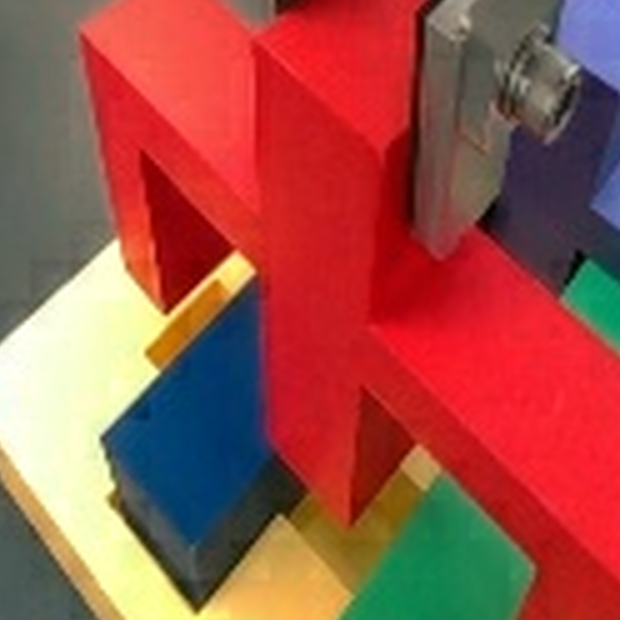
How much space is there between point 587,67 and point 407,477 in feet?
0.34

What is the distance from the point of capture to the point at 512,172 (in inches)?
9.94

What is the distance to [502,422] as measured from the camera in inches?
5.31

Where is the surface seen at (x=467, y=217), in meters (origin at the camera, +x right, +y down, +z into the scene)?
(0.027, -0.012, 0.131)

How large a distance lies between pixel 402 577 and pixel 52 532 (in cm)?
11.5

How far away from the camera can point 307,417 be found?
18.0cm

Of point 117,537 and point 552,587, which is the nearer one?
point 552,587

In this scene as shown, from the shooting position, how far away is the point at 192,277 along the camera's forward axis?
233 millimetres

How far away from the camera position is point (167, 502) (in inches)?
7.97

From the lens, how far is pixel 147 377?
253 millimetres

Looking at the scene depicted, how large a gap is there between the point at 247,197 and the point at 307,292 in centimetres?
2.0

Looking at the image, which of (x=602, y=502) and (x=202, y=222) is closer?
(x=602, y=502)

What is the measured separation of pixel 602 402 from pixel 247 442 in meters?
0.10

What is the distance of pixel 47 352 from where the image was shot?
257 mm

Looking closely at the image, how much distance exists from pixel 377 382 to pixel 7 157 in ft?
0.92

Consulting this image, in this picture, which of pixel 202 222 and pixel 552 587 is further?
pixel 202 222

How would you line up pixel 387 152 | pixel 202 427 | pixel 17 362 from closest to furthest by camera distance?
pixel 387 152, pixel 202 427, pixel 17 362

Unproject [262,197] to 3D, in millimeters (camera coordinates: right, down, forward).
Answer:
(-9, -16, 152)

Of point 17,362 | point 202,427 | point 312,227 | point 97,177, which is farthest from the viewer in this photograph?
point 97,177

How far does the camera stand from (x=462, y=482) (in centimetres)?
14.5

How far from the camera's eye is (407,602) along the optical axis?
0.624 ft

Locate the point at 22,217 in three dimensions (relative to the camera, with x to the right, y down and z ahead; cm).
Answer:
(-13.0, -3.1, 35.6)

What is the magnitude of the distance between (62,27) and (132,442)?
10.42 inches
